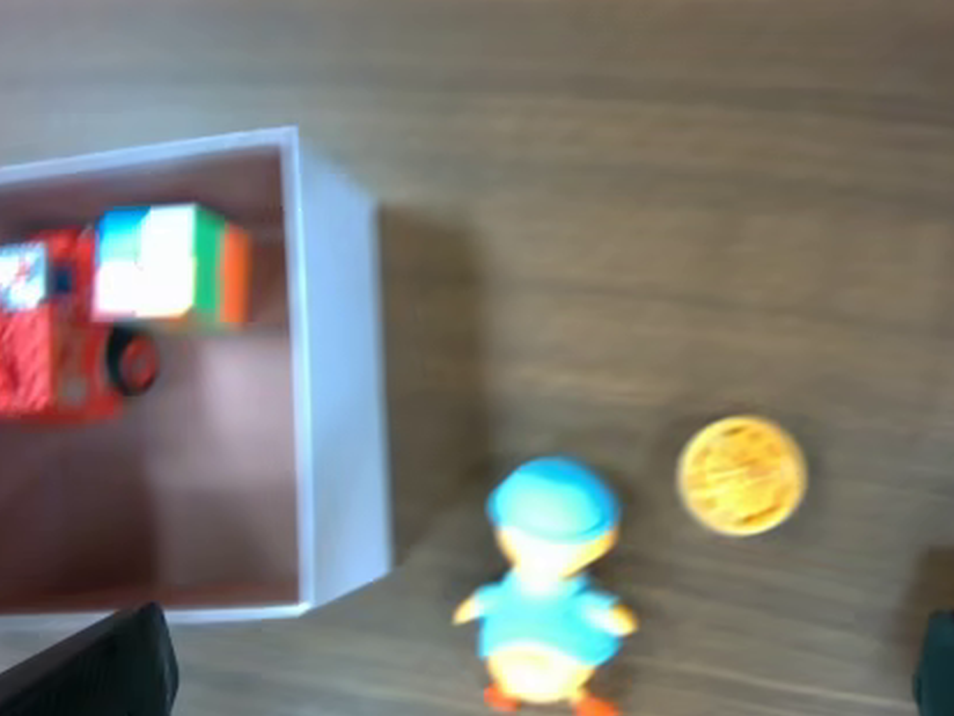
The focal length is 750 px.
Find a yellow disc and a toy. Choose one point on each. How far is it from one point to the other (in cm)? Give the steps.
Yellow disc: at (739, 469), depth ≈ 32.9 cm
Toy: at (554, 624), depth ≈ 31.8 cm
Difference across the image ≈ 10.4 cm
Depth difference = 32.9 - 31.8 = 1.1 cm
Straight-line distance = sqrt(difference across the image^2 + depth difference^2) = sqrt(10.4^2 + 1.1^2) = 10.5 cm
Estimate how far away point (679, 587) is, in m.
0.35
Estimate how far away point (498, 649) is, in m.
0.32
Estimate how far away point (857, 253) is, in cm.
35.6
